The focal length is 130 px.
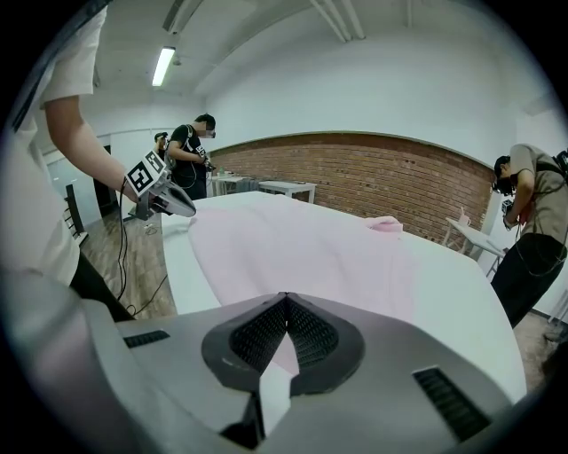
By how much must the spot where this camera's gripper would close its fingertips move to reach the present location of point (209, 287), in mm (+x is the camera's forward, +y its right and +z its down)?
(70, -115, 38)

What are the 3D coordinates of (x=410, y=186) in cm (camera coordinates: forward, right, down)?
(110.1, 130.8, -45.4)

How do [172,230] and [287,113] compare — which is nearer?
[172,230]

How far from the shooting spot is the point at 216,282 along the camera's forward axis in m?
0.19

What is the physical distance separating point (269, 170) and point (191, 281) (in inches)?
89.50

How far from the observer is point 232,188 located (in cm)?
229.1

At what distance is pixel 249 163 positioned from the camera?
2384 mm

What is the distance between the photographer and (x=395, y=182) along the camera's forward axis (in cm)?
118.8

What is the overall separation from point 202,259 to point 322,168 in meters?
1.76

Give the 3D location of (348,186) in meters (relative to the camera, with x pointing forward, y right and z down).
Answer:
(1.528, 0.737, -0.522)

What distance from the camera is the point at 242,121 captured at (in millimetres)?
2020

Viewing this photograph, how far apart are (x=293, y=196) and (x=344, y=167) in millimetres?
846

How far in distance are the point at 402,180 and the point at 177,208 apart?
1.80 m

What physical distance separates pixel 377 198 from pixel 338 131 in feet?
2.92

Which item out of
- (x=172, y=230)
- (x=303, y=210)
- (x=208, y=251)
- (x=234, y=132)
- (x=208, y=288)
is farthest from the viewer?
(x=234, y=132)

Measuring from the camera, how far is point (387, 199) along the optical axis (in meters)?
1.30

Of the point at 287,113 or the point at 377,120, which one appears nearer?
the point at 377,120

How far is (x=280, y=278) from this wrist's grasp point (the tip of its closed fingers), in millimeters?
101

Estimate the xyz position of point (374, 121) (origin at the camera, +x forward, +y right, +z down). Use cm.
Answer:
(100.4, 88.8, -111.2)

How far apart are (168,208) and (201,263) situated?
0.575 ft

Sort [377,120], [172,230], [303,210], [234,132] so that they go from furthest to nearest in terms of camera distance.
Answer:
[234,132] → [377,120] → [303,210] → [172,230]

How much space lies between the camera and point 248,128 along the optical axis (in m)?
1.99

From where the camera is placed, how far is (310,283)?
198 millimetres

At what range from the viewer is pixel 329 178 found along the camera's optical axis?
5.366 feet

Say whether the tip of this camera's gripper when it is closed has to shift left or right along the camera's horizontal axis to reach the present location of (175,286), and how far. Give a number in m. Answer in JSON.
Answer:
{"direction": "left", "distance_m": 0.169}

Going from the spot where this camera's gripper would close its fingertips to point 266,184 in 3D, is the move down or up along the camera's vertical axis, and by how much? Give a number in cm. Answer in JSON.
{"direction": "up", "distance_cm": 55.6}

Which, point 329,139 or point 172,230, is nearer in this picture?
point 172,230
